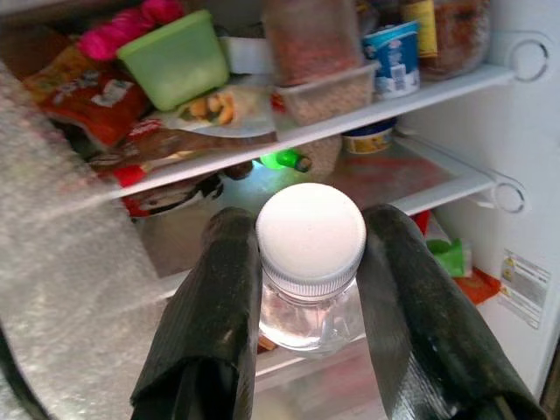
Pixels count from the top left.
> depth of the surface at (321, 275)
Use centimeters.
~8.5 centimeters
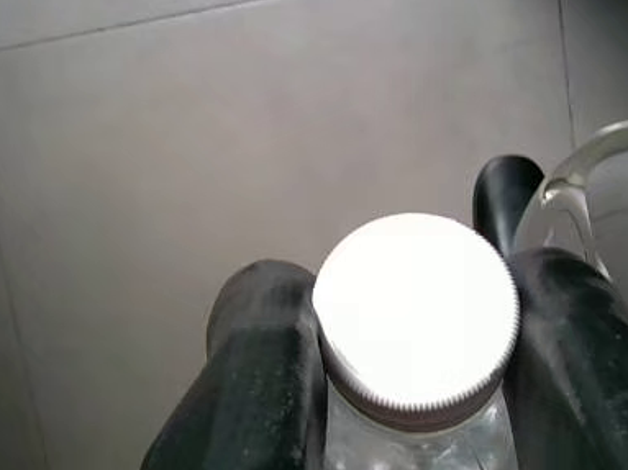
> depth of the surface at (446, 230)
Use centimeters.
~9.1 centimeters
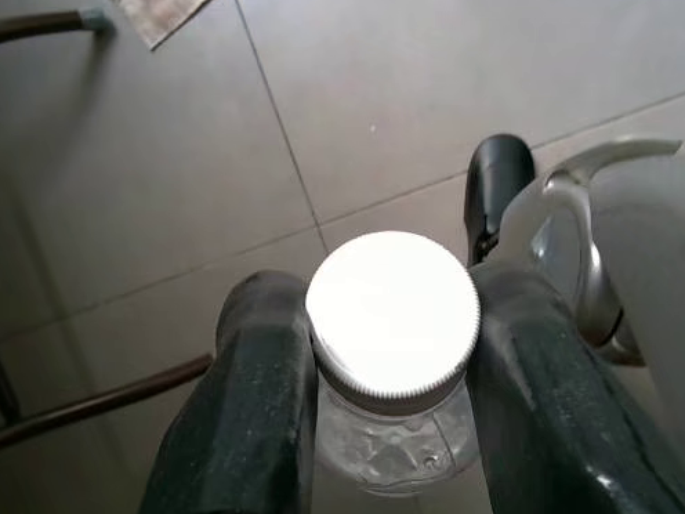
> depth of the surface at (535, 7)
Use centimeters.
~57.8 centimeters
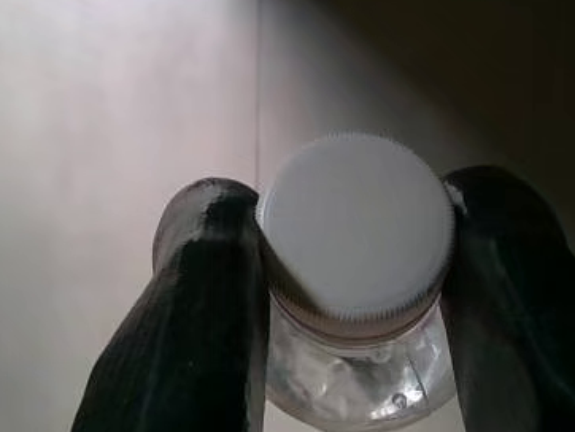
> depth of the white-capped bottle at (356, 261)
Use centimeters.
~8.5 centimeters
